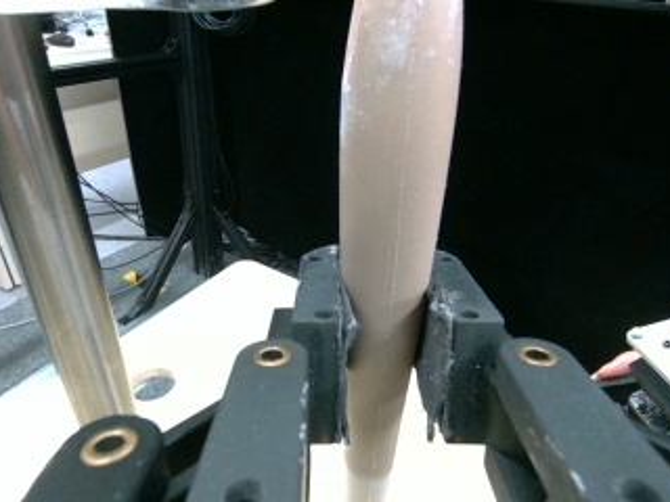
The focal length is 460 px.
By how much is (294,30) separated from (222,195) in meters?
0.580

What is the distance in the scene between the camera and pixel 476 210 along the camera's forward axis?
1024mm

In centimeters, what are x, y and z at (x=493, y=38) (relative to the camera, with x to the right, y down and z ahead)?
(30.0, -40.3, 85.4)

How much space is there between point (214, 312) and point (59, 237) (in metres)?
0.491

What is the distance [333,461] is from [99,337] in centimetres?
31.2

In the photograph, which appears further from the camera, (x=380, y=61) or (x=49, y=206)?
(x=49, y=206)

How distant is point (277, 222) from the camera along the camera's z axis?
138.2cm

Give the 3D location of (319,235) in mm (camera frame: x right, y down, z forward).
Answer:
(-44, -45, 1303)

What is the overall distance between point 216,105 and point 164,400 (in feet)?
3.371

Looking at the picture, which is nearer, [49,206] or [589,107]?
[49,206]

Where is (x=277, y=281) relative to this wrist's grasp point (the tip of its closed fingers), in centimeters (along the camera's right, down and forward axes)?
(-9.2, 3.6, 53.7)

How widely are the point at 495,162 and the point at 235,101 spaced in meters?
0.720

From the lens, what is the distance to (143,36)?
1.144 m

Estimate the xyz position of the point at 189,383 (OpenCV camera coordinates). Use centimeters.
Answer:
(-15.6, 14.3, 49.0)

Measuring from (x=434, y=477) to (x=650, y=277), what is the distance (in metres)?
0.707

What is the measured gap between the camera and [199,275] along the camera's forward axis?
1568mm

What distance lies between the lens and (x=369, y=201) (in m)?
0.079

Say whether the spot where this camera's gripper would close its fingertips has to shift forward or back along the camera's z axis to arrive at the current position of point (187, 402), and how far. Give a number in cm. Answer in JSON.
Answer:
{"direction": "forward", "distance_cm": 35.6}

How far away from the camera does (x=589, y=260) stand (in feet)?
3.033

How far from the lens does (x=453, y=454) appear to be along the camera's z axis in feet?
1.447

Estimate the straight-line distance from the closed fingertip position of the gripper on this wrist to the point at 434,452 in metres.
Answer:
0.388

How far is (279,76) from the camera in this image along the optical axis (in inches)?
44.77

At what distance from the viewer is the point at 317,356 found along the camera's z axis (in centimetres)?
7.9

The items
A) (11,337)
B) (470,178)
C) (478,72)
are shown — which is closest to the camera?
(478,72)

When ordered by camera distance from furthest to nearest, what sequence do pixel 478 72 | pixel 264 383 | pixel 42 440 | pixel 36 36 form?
pixel 478 72, pixel 42 440, pixel 36 36, pixel 264 383

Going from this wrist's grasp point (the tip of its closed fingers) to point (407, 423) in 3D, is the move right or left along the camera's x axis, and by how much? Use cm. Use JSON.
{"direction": "right", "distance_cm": 6.4}

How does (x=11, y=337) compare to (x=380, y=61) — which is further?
(x=11, y=337)
